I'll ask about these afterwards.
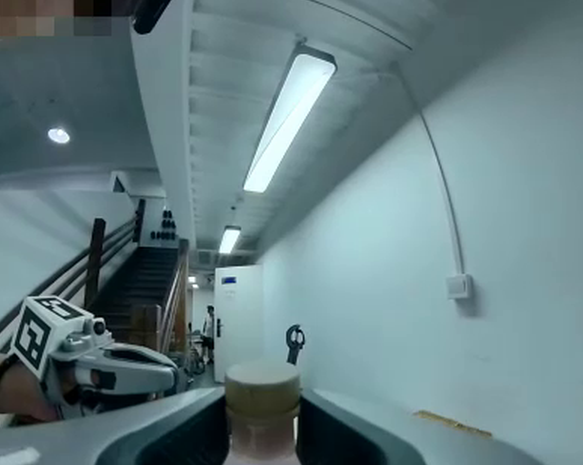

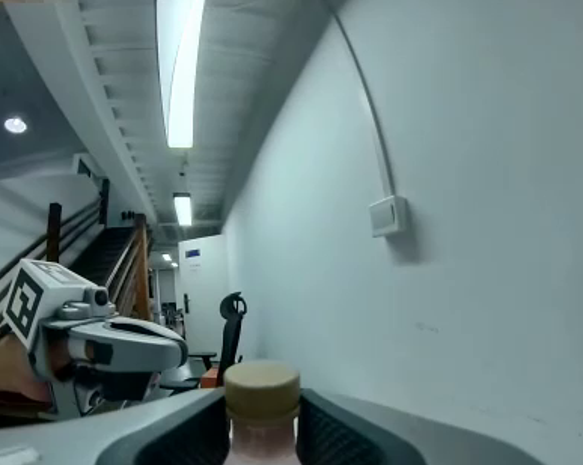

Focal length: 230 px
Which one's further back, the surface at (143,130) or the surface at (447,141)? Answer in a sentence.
That would be the surface at (143,130).

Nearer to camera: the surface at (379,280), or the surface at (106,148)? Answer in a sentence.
The surface at (379,280) is nearer the lens.

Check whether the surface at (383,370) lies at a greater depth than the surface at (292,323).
no

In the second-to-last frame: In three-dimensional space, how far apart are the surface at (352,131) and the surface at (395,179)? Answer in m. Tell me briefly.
Roughly 0.64 m in a straight line.

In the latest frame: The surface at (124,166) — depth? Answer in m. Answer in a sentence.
Its depth is about 1.90 m.

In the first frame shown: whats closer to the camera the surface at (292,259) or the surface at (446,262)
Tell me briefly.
Should be the surface at (446,262).

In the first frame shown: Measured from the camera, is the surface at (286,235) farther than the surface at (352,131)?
yes

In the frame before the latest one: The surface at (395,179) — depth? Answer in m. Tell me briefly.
Looks like 1.25 m.

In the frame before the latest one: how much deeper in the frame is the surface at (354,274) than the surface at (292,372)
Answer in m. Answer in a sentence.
The gap is 1.41 m.

